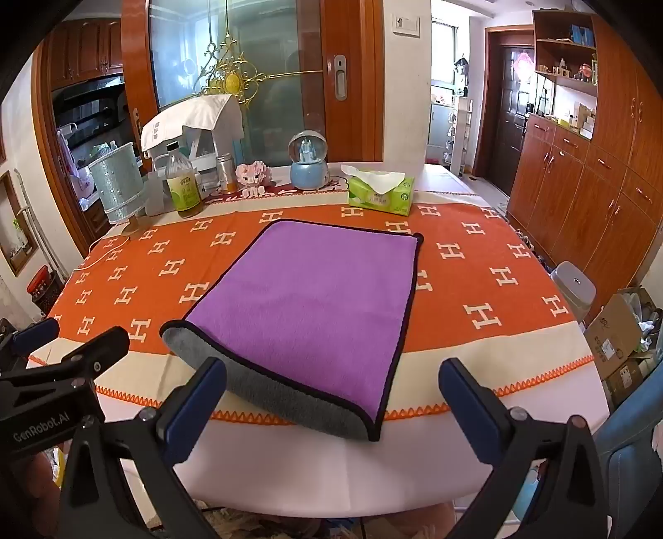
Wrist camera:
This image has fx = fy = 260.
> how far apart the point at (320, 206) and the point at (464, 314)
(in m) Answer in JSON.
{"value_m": 0.382}
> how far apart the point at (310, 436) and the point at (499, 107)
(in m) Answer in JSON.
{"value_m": 3.644}
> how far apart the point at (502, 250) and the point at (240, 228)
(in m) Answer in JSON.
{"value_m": 0.538}
